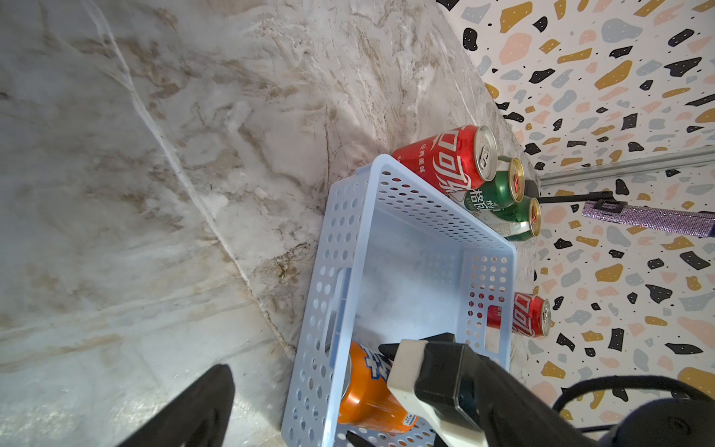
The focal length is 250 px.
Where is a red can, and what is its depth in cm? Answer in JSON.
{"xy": [453, 159], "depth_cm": 25.3}
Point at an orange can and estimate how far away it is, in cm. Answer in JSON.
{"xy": [371, 408], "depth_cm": 21.1}
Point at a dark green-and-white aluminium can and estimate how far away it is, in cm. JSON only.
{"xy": [515, 221], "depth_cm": 35.2}
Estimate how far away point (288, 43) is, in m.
0.240
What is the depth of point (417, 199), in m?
0.276
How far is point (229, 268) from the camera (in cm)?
20.5
